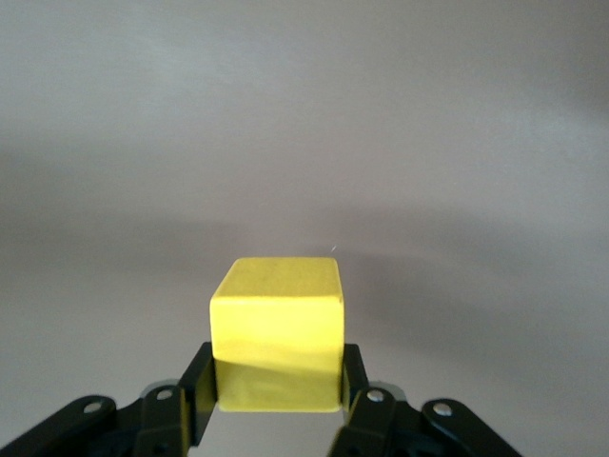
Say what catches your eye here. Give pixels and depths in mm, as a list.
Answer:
- small cube (277,328): 138 mm

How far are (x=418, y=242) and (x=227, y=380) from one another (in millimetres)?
206

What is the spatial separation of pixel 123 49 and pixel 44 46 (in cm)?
6.2

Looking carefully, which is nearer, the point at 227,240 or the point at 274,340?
the point at 274,340

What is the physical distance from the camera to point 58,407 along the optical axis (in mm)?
360

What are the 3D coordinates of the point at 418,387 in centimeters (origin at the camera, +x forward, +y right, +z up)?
(33.3, 10.1, -14.4)

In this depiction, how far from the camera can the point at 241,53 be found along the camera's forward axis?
0.896 ft

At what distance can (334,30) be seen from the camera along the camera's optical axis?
266mm

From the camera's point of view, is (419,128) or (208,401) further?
(419,128)

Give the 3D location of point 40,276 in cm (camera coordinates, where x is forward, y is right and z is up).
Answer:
(32.6, -23.9, -4.2)

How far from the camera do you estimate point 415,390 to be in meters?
0.33

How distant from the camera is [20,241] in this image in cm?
31.9

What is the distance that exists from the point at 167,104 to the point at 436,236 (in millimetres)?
237

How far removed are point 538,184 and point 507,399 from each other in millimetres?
195

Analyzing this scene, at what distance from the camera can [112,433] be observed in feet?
0.34

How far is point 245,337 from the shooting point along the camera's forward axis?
0.455 ft

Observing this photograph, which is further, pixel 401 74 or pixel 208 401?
pixel 401 74

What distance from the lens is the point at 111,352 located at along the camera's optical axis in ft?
1.12
